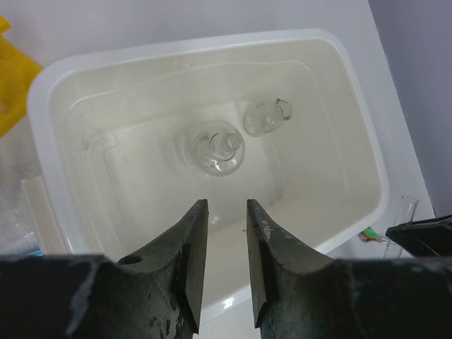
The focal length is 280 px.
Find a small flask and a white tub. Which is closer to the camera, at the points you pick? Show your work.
Small flask: at (267, 116), depth ≈ 40.5 cm
White tub: at (111, 113), depth ≈ 31.2 cm
Compare the depths: 31.2 < 40.5
Closer: white tub
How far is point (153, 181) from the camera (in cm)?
38.8
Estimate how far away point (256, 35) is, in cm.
27.4
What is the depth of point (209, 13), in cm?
45.5
